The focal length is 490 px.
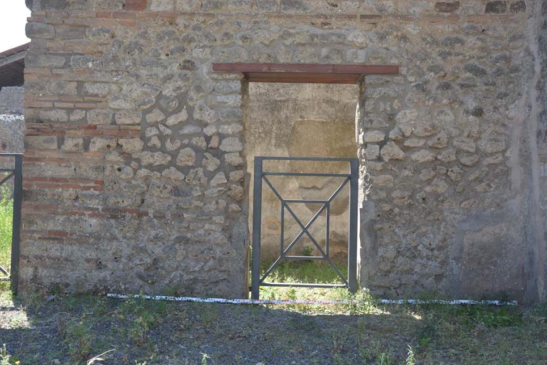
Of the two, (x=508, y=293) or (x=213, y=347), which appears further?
(x=508, y=293)

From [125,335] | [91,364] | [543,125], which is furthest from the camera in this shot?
[543,125]

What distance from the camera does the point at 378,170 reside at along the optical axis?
477 cm

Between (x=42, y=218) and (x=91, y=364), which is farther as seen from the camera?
(x=42, y=218)

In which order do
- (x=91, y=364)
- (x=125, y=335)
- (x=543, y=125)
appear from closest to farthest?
1. (x=91, y=364)
2. (x=125, y=335)
3. (x=543, y=125)

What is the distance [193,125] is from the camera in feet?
15.7

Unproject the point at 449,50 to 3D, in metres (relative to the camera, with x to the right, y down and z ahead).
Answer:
(1.71, -1.29, 4.77)

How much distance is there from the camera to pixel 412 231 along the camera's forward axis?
474 cm

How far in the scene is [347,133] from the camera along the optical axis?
8239 mm

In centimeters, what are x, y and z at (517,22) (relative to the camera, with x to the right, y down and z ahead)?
(238, -156, 477)

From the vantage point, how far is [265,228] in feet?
26.1

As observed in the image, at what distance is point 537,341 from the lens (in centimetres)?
380

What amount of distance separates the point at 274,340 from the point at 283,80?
2.71 metres

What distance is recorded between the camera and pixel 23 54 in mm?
11570

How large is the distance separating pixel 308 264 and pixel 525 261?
135 inches

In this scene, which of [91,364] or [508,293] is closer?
[91,364]

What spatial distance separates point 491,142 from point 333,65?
1705 millimetres

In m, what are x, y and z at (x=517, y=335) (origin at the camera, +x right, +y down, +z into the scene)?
(1.96, 1.23, 3.94)

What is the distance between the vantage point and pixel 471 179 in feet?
15.6

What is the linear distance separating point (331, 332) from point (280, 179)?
4354 mm

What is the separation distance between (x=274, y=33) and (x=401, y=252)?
2.47 metres

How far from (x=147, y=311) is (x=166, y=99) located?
2022 mm

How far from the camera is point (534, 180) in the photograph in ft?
15.4
